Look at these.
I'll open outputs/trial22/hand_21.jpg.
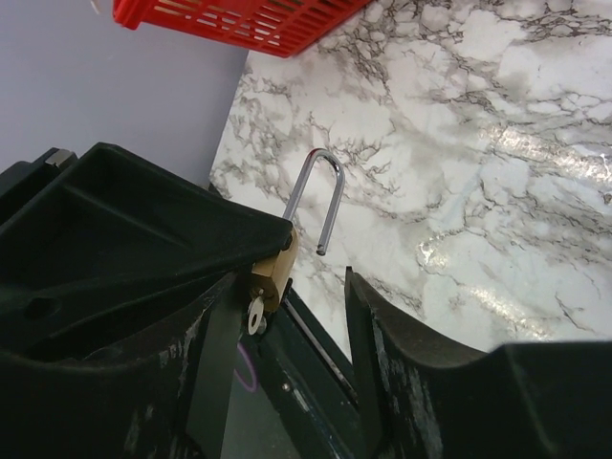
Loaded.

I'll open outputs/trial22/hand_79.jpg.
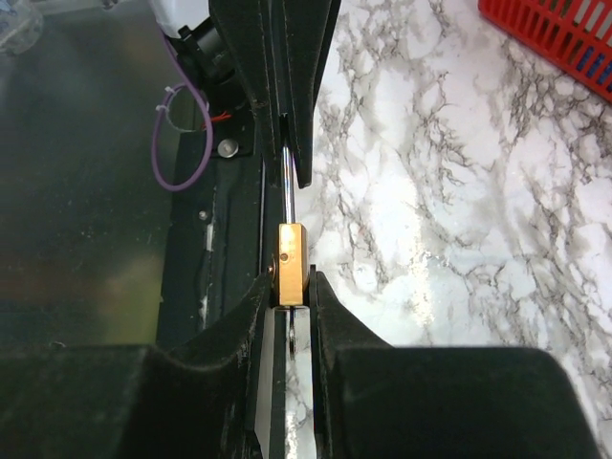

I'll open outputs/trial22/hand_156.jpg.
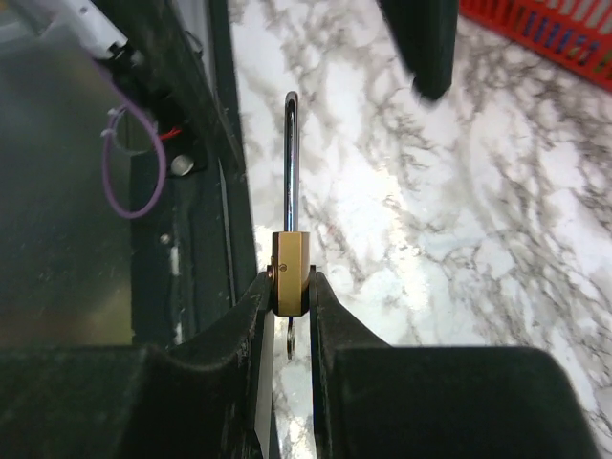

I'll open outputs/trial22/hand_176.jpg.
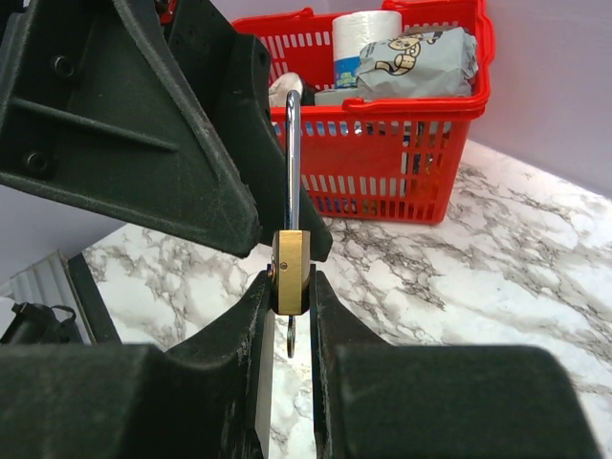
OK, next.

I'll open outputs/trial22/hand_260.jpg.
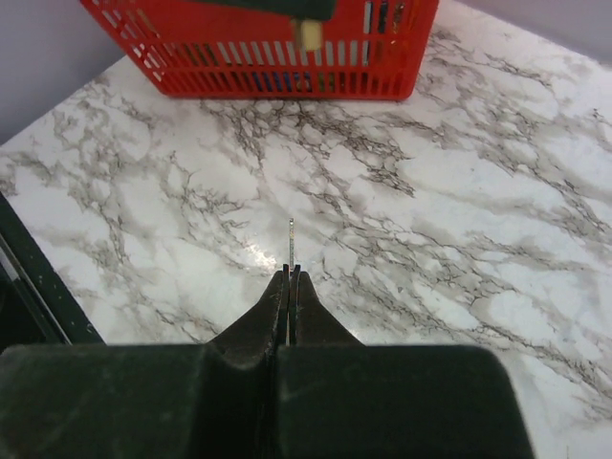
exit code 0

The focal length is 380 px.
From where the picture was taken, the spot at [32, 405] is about 31 mm away.
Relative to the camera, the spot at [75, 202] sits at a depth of 526 mm.
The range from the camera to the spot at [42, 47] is 586 mm.
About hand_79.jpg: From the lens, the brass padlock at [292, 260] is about 123 mm away.
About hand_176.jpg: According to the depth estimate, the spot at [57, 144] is 117 mm from the camera.
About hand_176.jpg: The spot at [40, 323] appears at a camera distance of 460 mm.
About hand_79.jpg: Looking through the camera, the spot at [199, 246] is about 483 mm away.
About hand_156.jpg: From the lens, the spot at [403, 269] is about 409 mm away.
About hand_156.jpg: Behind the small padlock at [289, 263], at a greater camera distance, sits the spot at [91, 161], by 412 mm.
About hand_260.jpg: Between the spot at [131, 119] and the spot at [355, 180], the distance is 367 mm.
